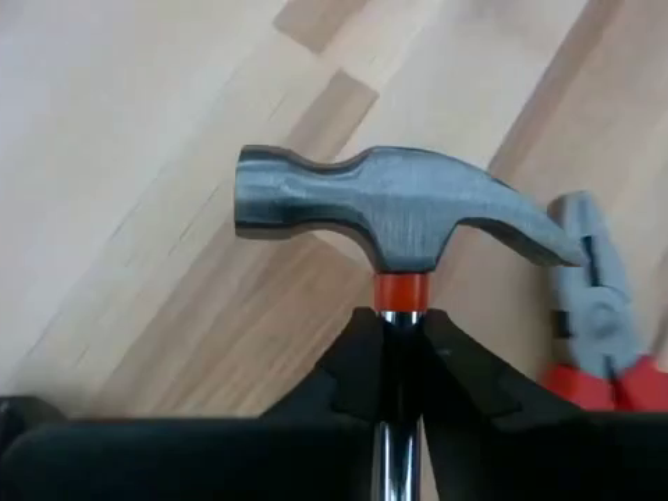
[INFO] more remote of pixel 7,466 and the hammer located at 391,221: hammer located at 391,221
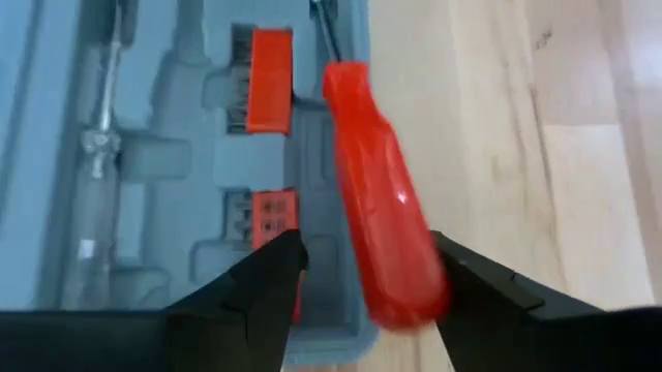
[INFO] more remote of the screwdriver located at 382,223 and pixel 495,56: pixel 495,56
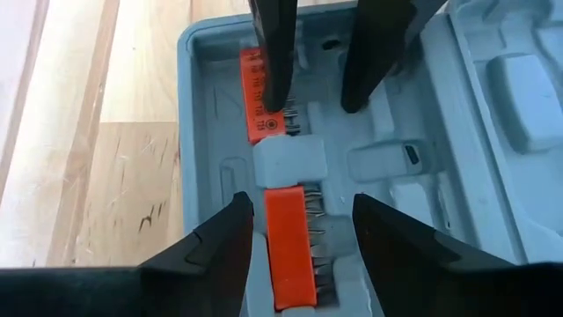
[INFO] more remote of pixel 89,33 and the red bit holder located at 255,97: pixel 89,33
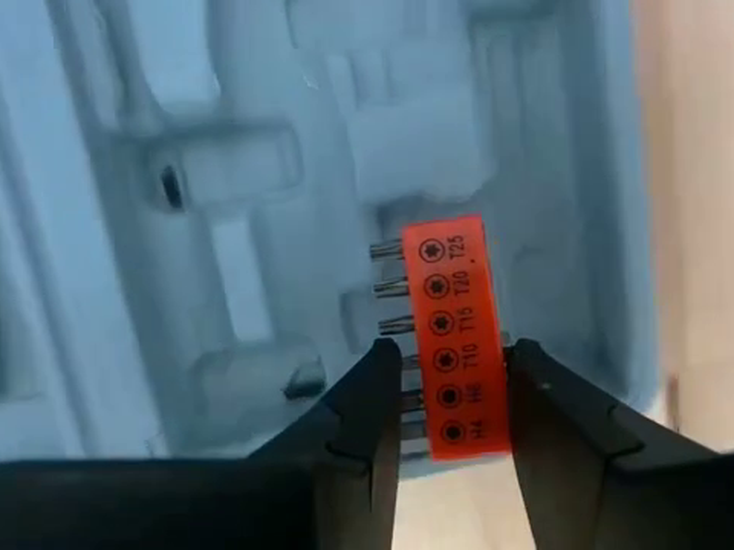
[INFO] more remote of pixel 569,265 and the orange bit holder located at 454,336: pixel 569,265
